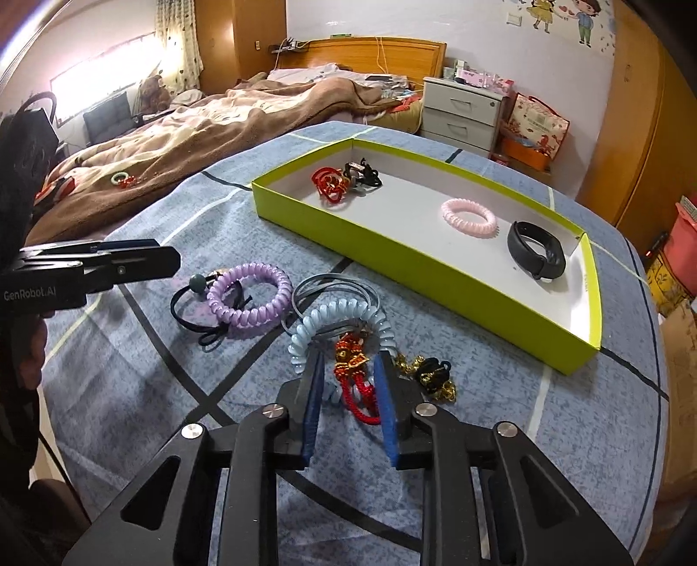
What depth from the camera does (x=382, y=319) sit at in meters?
0.135

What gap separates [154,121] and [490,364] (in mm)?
2038

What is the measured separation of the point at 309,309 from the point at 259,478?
0.115 m

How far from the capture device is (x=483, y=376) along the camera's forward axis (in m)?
0.130

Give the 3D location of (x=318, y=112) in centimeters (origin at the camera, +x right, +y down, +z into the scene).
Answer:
(-8.6, -54.4, 67.6)

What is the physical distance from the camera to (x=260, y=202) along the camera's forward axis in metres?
0.207

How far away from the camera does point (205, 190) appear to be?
0.258 meters

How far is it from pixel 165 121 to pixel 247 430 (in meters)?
1.413

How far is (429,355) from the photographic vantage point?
0.462 ft

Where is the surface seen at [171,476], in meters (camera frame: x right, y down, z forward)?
(-0.047, 0.050, 0.048)

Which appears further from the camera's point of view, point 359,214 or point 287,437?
point 359,214

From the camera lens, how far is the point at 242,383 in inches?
4.93

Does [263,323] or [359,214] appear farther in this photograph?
[359,214]

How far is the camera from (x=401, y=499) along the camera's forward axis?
0.091m

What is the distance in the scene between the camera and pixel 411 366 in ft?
0.427

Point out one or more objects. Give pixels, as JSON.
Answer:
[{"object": "red-and-gold knotted cord charm", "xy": [355, 370]}]

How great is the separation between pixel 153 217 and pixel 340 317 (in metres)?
0.251

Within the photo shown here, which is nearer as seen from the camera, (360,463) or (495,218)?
(360,463)
